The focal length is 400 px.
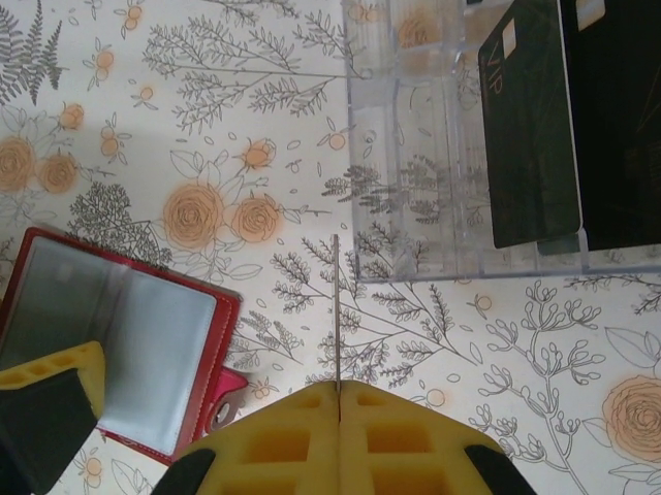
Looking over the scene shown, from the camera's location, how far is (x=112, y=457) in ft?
0.796

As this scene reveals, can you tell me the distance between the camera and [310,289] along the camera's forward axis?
0.741 ft

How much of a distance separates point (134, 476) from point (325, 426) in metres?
0.231

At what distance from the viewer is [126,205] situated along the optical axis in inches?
10.04

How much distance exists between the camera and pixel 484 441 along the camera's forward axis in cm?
6.5

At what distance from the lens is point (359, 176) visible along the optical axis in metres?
0.225

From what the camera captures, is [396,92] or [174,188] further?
[174,188]

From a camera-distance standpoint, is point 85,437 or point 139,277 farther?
point 139,277

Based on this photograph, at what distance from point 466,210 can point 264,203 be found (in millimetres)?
113

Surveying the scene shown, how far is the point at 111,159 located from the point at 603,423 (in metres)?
0.316

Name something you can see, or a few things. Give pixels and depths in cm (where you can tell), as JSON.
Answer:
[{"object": "clear plastic tray", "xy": [413, 186]}, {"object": "holder", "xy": [222, 340], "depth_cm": 23.1}, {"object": "thin credit card", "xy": [337, 309]}]

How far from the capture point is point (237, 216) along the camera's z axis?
239 millimetres

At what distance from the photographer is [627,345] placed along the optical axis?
0.191m

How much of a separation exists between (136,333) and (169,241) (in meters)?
0.059

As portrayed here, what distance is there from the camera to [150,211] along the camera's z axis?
251 millimetres

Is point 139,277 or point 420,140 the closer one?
point 420,140

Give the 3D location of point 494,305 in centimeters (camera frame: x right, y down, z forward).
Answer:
(8.2, 3.0, 20.5)

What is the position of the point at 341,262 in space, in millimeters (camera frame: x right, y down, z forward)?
(4, 8, 224)
